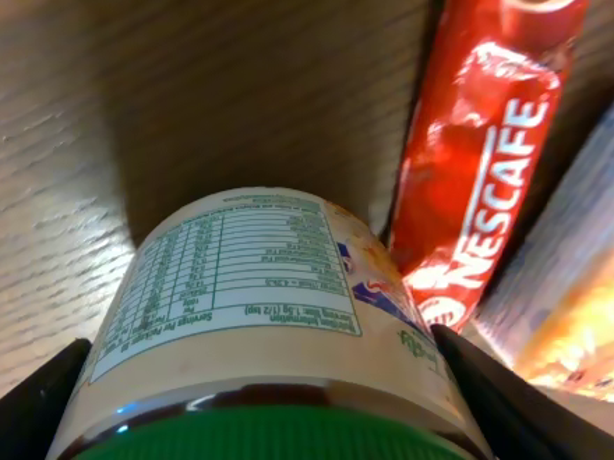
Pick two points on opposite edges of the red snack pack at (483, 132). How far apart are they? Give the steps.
Actual span ≈ 2.8 cm
Opposite edges: (416, 112), (540, 149)
Span in the image = sqrt((540 - 416)^2 + (149 - 112)^2) = 129 px
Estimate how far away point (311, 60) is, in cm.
10.1
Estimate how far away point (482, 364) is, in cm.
7.2
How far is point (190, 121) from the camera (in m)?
0.105
